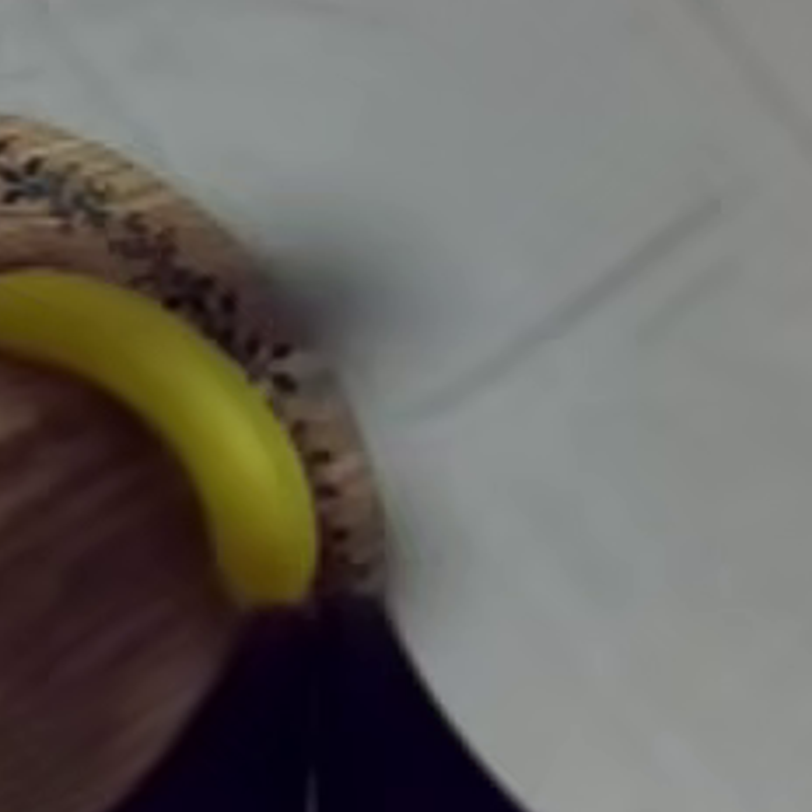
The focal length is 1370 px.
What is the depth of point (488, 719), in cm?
42.6
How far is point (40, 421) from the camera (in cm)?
41.5
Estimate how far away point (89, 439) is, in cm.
41.7
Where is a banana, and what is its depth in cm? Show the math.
Location: (54, 320)
Edge pixels: (14, 271), (316, 558)
Size in pixels = sqrt((316 - 14)^2 + (558 - 271)^2) = 417 px
Physical size ≈ 12.6 cm
Depth = focal length * physical size / size in pixels = 1370 * 12.6 / 417 = 41.4 cm
